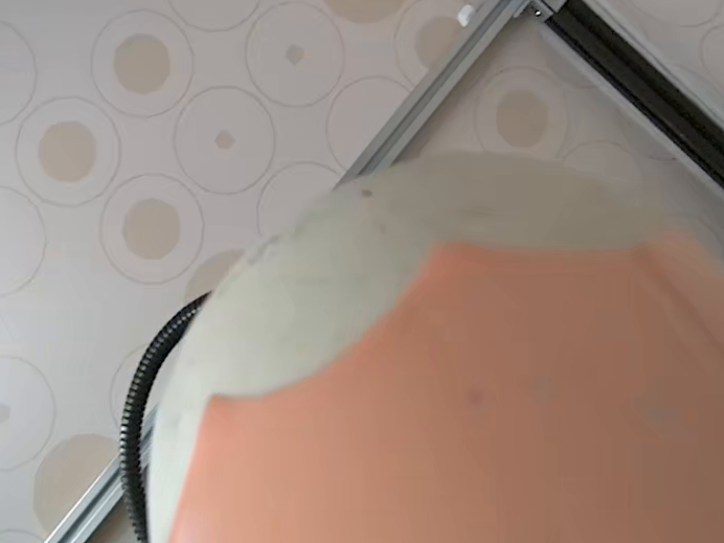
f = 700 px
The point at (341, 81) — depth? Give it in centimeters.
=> Around 71.6 centimeters
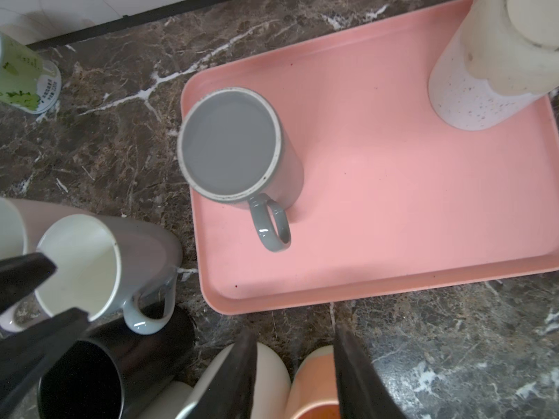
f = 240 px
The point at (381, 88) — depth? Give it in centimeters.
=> Around 25.1 centimeters
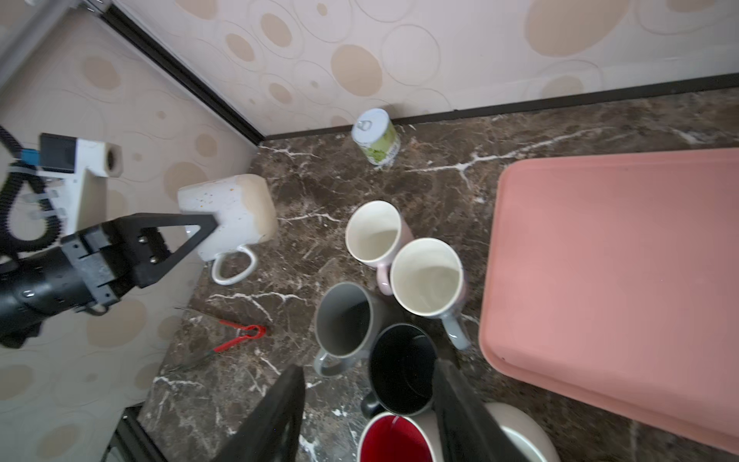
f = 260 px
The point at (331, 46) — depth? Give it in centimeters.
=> Around 46.8 centimeters
